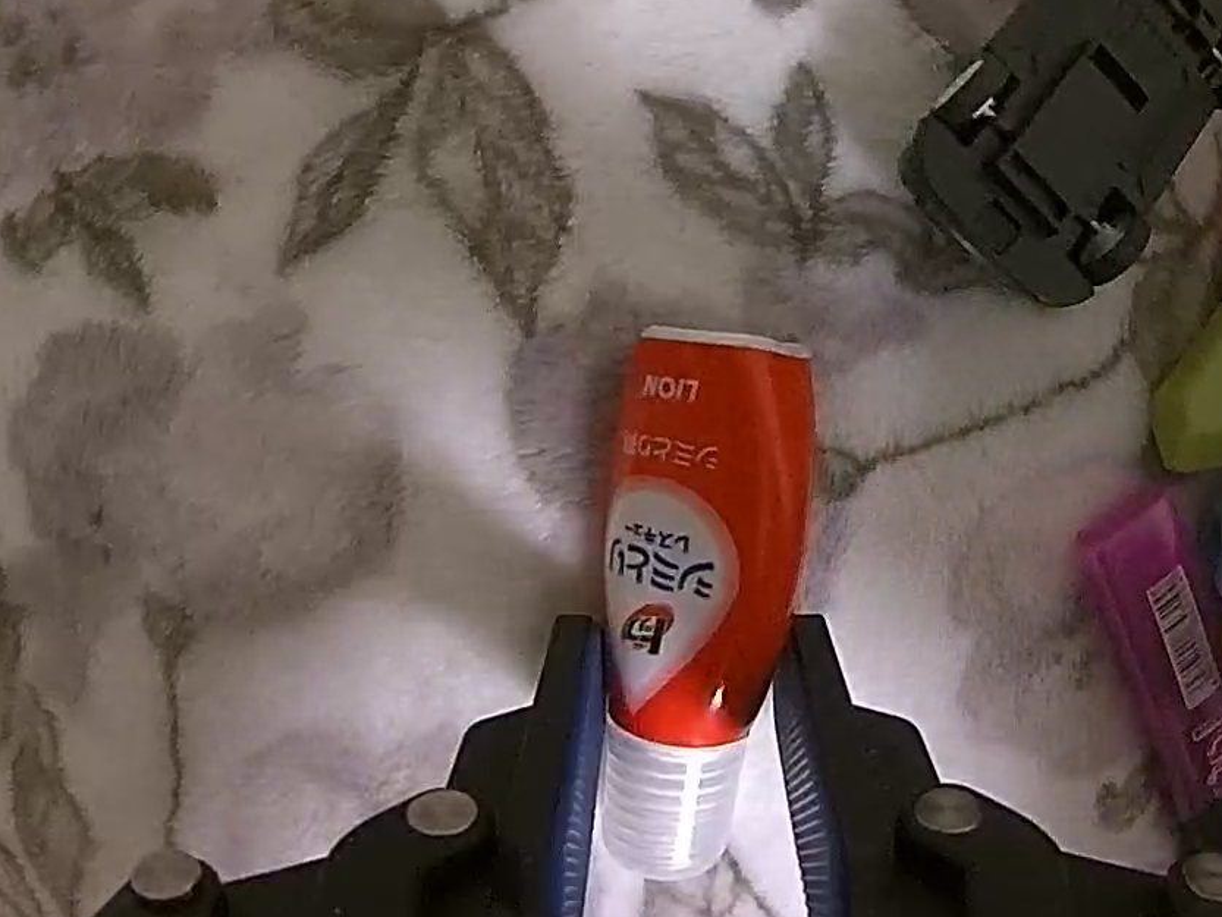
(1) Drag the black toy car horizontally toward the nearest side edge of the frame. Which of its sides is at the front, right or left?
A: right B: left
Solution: A
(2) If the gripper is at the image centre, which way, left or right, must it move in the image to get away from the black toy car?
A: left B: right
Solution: A
